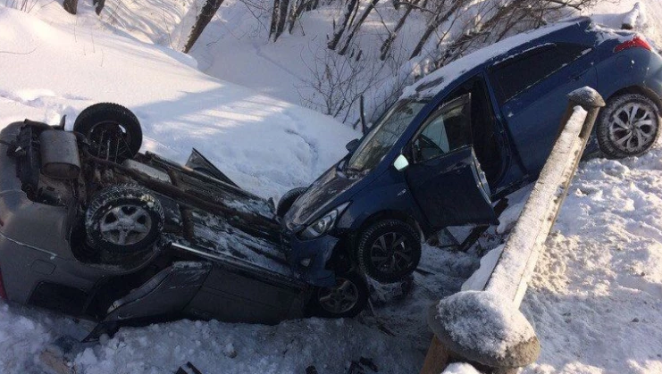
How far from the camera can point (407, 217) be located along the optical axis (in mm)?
4864

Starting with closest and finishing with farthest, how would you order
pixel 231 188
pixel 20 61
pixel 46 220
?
pixel 46 220 → pixel 231 188 → pixel 20 61

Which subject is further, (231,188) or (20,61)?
(20,61)

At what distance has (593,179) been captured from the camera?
6.40 meters

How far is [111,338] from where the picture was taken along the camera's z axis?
393cm

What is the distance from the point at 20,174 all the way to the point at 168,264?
4.15 ft

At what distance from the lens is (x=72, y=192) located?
4.12 metres

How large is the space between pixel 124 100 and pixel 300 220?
12.3 ft

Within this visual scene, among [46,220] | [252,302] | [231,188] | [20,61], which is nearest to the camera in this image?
[46,220]

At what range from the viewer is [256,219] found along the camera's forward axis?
4999 millimetres

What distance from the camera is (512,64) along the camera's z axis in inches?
218

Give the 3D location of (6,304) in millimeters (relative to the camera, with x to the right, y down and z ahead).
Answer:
(-2363, 860, 3925)

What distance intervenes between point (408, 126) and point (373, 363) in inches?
81.3

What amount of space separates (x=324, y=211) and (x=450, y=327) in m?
3.37

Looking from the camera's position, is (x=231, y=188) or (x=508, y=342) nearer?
(x=508, y=342)

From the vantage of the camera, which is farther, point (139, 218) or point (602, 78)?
point (602, 78)

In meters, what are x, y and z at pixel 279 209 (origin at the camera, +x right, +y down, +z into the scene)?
(-0.55, 0.24, 5.87)

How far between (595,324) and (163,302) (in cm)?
297

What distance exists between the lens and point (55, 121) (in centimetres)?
636

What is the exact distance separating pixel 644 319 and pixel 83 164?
4338 mm

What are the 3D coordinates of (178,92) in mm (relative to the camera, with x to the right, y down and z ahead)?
(-2285, -1414, 8189)

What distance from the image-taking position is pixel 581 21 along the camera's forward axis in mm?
5987

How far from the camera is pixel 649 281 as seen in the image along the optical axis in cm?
430
